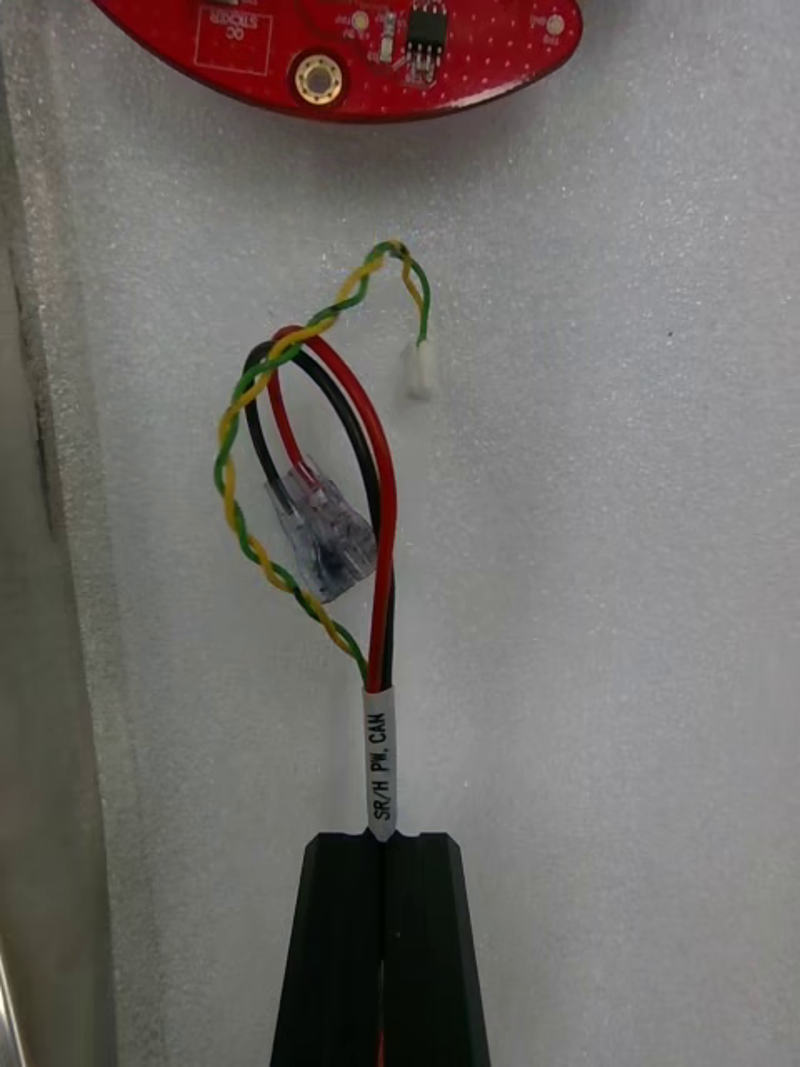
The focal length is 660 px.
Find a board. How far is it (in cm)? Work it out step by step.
Location: (332, 50)
Edge pixels: (164, 62), (565, 62)
Apparent size = 565 − 164 = 401 px
Physical size ≈ 5.1 cm
Depth = focal length × physical size / apparent size = 660 × 5.1 / 401 = 8.4 cm
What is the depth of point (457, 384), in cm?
10.8
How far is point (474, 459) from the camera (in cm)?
11.1
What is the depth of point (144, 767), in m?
0.127
